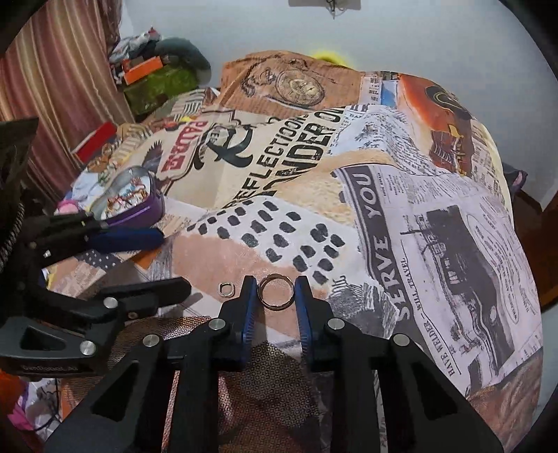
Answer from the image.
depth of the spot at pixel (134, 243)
Roughly 132 millimetres
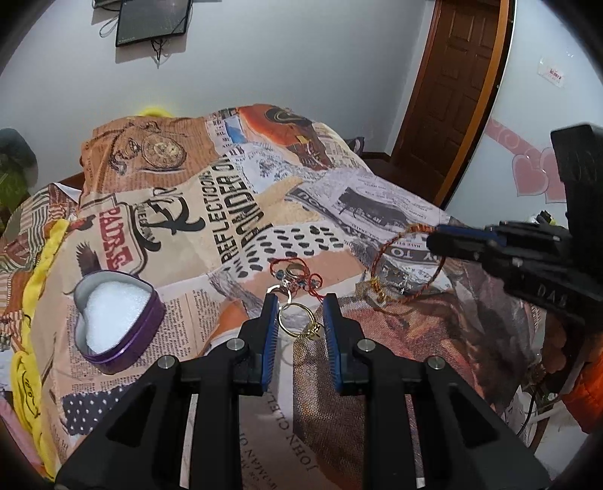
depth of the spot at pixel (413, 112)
Roughly 1706 millimetres
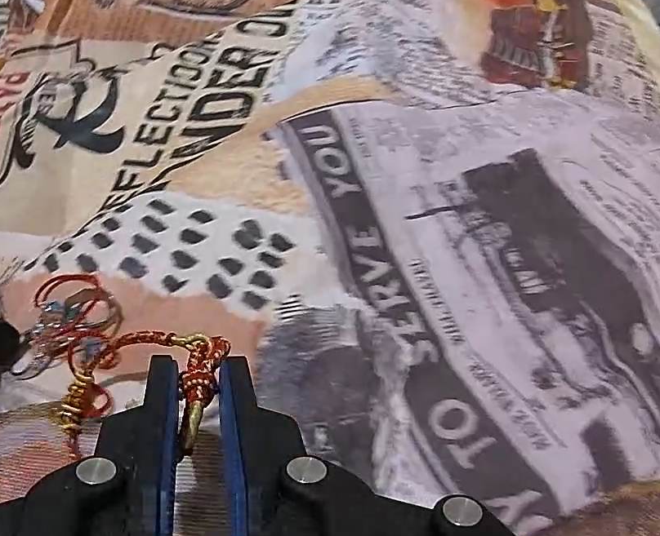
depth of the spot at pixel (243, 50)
Roughly 345 millimetres
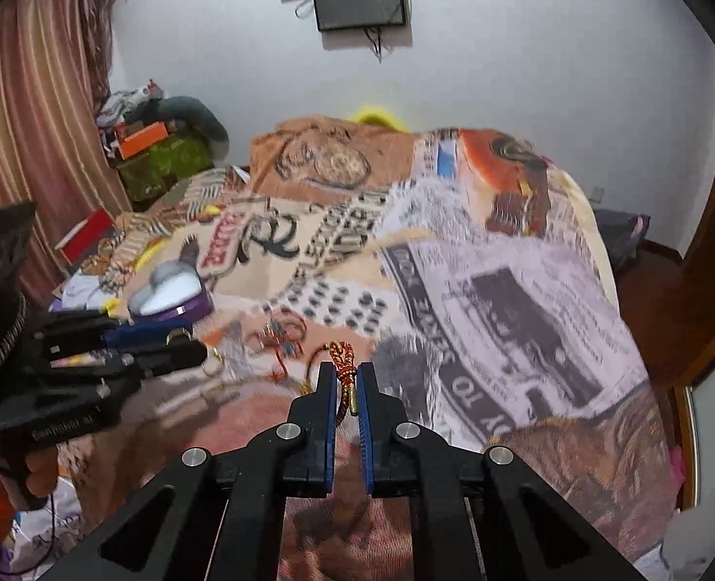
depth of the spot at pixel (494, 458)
Roughly 64 millimetres
